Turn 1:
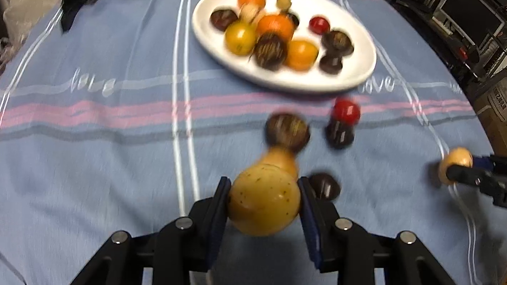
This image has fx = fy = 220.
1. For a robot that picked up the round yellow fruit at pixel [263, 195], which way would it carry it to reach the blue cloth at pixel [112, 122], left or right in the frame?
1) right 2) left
2
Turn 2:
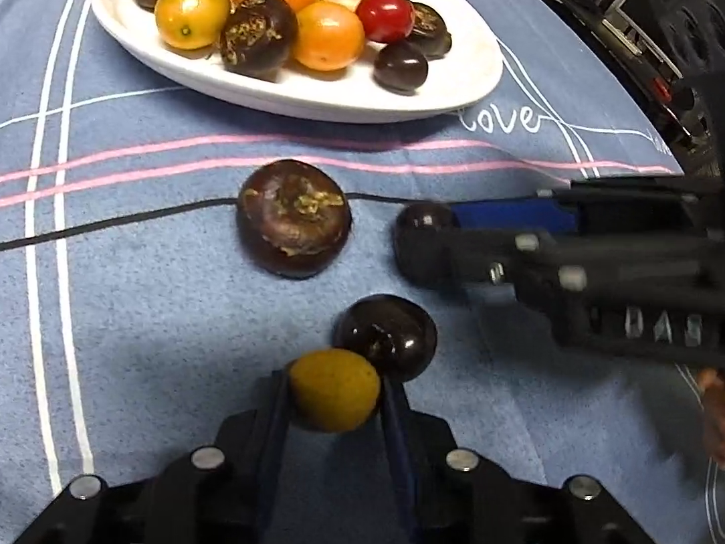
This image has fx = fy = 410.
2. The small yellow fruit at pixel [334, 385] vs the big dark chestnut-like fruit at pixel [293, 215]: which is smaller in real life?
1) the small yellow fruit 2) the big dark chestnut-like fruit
1
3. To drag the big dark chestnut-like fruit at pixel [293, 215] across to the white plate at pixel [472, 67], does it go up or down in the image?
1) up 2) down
1
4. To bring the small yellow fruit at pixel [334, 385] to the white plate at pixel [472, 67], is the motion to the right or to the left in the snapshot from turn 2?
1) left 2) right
2
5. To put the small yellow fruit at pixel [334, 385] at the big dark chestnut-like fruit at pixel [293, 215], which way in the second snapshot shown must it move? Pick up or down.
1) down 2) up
2
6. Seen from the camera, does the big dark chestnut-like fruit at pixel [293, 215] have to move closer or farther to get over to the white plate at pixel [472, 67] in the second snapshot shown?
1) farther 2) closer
1
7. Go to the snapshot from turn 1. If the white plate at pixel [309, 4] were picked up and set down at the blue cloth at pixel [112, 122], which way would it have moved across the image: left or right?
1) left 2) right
1
